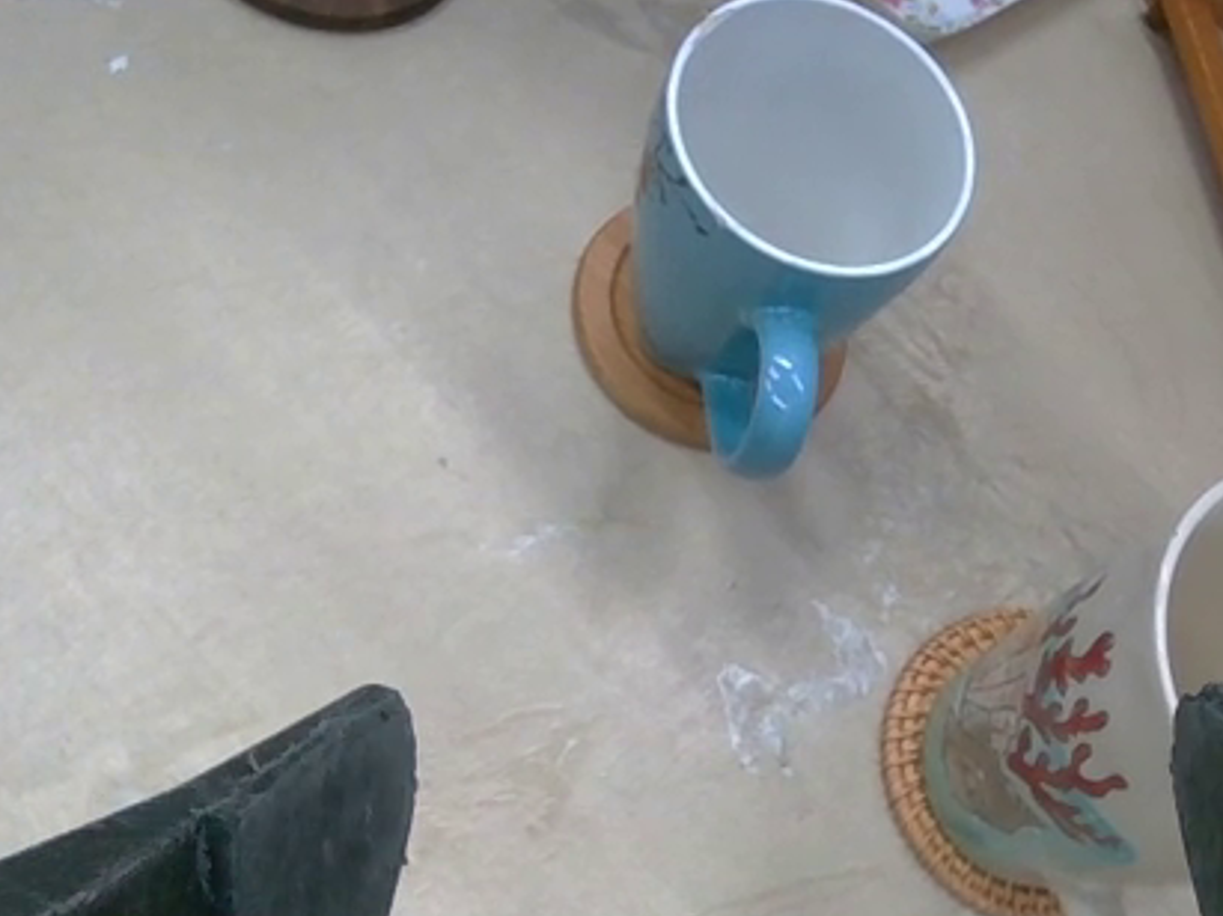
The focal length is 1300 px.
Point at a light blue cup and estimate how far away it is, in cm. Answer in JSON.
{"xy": [804, 197], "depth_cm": 36.7}
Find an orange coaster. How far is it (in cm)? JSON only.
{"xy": [647, 391], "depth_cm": 39.7}
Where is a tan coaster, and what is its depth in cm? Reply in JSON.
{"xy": [998, 896], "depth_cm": 39.0}
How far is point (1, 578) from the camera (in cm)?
32.8
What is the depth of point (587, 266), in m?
0.405
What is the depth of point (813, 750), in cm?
38.9
